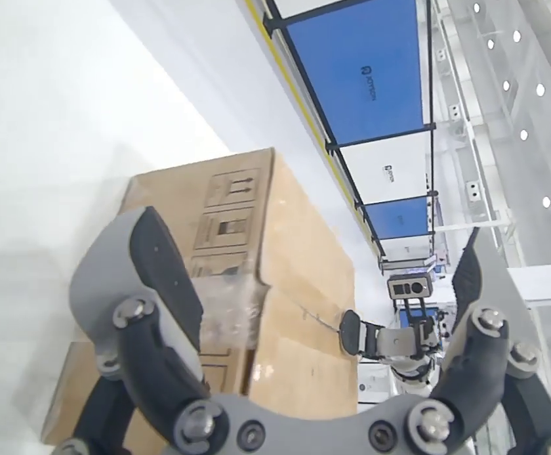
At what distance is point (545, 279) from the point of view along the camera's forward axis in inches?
158.60

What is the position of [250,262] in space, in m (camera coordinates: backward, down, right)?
(-0.230, 0.025, -0.017)

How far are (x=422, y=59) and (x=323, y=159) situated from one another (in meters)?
1.292

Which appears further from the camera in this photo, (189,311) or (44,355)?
(44,355)

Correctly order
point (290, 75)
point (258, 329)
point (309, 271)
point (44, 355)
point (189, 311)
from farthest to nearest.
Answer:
point (290, 75) → point (309, 271) → point (44, 355) → point (258, 329) → point (189, 311)

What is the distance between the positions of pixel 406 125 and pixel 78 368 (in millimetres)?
3117

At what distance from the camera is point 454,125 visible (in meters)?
5.908

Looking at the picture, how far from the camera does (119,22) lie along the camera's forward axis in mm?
343

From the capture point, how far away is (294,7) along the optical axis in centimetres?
206.3

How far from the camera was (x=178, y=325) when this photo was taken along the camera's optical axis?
3.63 inches

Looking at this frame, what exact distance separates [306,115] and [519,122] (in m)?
5.498

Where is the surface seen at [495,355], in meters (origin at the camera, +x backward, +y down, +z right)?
(-0.068, 0.031, 0.052)

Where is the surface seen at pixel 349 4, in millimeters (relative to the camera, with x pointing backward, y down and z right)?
(-1978, -1509, 486)

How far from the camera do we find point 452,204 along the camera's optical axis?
5.920m

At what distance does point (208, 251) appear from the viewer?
0.250 metres

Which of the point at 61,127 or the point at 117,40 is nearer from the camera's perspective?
the point at 61,127

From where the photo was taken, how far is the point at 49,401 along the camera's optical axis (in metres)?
0.252

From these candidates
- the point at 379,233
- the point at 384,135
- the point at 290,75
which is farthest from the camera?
the point at 379,233

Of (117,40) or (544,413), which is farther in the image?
(117,40)

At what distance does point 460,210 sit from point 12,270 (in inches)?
270.55

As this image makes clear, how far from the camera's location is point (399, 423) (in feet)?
0.198

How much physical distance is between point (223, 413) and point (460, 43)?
8.479 m

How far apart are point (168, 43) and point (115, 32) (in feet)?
3.793
